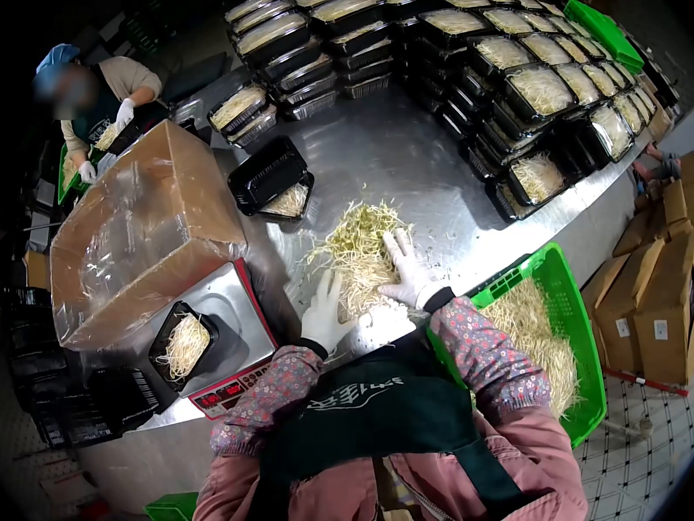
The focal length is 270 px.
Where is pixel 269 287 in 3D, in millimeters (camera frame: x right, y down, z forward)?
(-188, 66, 631)

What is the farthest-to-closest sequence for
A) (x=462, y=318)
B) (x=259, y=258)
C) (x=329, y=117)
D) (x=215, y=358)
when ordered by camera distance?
(x=259, y=258) > (x=329, y=117) > (x=215, y=358) > (x=462, y=318)

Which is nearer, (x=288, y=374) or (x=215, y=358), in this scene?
(x=288, y=374)

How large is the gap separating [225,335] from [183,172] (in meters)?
0.376

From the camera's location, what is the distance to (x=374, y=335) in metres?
0.581

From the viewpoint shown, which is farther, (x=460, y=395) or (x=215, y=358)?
(x=215, y=358)

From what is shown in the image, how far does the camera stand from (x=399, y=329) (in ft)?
1.901

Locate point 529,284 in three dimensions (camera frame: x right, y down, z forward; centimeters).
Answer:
(53.4, 7.1, 64.4)

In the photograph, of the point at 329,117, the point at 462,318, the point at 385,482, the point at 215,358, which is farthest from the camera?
the point at 329,117

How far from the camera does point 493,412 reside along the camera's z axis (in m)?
0.294

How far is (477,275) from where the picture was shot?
58.4 centimetres

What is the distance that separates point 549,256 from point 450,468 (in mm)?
588

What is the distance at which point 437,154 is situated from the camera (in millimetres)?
663

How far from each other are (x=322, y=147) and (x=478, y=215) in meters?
0.464

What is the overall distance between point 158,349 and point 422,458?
22.66 inches

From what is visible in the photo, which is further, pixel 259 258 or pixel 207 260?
pixel 259 258

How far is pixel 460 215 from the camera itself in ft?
2.049

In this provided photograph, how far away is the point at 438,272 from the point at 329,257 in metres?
0.257

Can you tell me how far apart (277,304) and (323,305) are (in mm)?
161

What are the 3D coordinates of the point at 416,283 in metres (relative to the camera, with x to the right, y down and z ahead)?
(0.123, 0.040, 0.460)

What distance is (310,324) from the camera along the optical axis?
0.503 metres

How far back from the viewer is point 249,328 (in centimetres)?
52.9

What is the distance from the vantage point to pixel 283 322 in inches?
24.66
